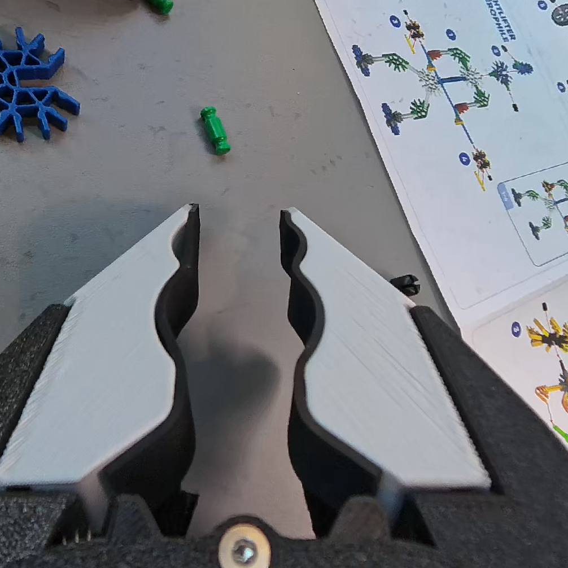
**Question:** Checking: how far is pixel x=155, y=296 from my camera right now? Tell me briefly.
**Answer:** Pixel x=155, y=296 appears at a camera distance of 95 millimeters.

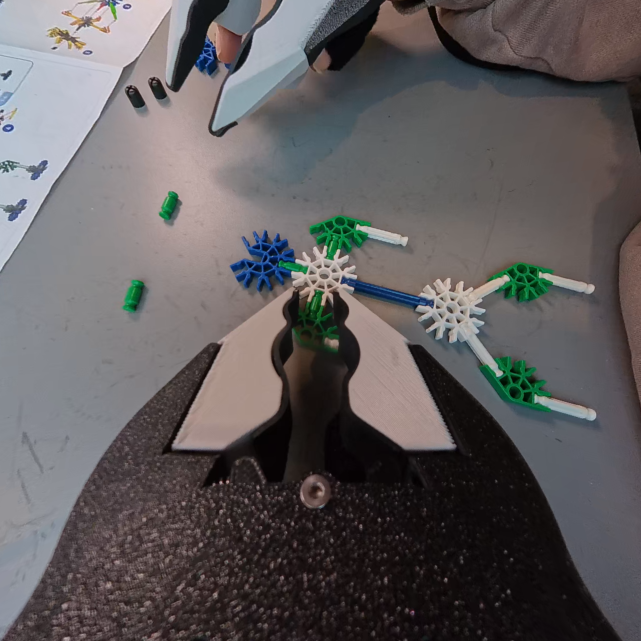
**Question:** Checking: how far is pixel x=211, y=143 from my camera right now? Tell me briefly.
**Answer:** Pixel x=211, y=143 appears at a camera distance of 188 millimeters.

